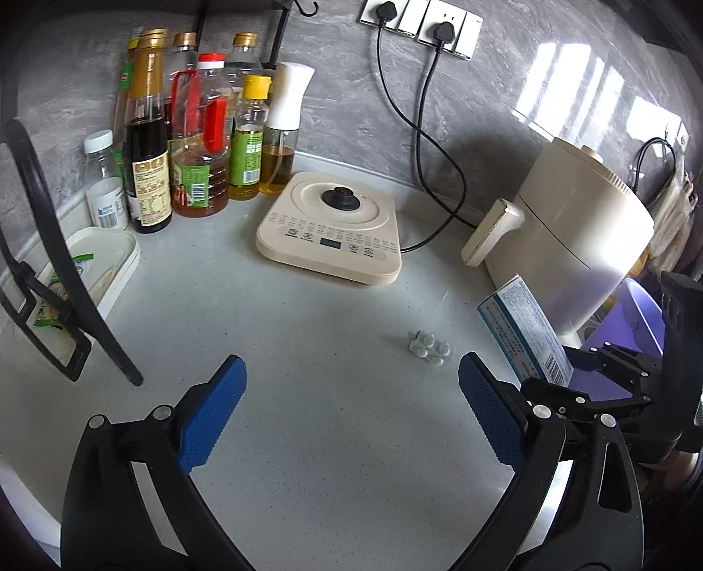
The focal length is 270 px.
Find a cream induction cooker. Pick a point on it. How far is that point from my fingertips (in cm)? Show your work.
Where the fingertips would meet: at (350, 352), depth: about 13.1 cm
Cream induction cooker: at (331, 227), depth: about 32.6 cm
Ahead = object depth - fingertip depth = 32.6 - 13.1 = 19.5 cm
Right of the fingertips: about -2.4 cm
Down from the fingertips: about -10.1 cm
Distance = sqrt(ahead^2 + right^2 + down^2) = sqrt(19.5^2 + (-2.4)^2 + (-10.1)^2) = 22.1 cm
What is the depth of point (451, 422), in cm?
21.1
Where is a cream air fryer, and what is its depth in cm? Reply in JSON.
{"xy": [580, 229], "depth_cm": 23.2}
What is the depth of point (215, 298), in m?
0.24
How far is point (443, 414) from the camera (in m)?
0.21
